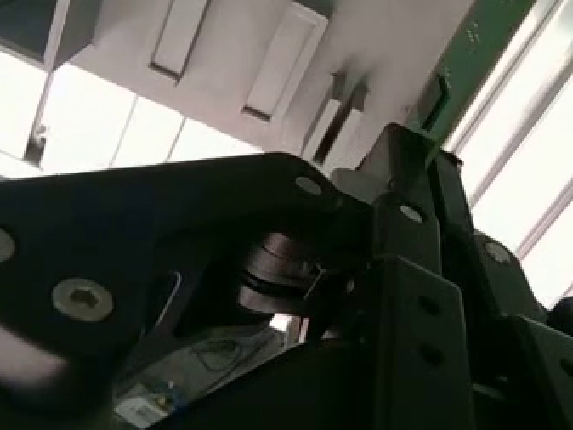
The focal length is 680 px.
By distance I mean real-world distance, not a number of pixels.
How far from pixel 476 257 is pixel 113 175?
0.07m

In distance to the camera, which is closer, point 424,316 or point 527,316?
point 424,316

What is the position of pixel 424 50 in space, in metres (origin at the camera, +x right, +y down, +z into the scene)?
(0.059, -0.070, 0.281)

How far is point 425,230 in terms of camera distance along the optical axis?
12.5 cm

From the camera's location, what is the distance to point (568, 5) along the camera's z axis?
0.27 meters

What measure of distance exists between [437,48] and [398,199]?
0.552ft

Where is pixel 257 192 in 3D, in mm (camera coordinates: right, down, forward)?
(-4, -4, 110)

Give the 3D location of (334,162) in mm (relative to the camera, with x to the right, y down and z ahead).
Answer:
(22, -24, 309)

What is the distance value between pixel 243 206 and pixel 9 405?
0.04 m

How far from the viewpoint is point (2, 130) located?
342mm

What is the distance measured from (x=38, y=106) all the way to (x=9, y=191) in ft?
0.86

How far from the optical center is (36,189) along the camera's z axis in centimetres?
9.0

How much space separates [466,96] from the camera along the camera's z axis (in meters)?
0.16

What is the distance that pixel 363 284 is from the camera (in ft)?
0.33

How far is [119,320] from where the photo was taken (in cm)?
7.8

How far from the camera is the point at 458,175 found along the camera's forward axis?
160 millimetres

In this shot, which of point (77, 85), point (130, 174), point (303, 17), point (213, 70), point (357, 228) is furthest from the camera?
point (77, 85)

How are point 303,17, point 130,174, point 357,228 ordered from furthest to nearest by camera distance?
point 303,17 > point 357,228 > point 130,174

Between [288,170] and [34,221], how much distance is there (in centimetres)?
4.6

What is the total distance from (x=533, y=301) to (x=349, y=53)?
0.619 feet

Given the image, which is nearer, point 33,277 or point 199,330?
point 33,277

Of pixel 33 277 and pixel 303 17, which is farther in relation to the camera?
pixel 303 17

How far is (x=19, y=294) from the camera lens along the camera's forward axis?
76 millimetres
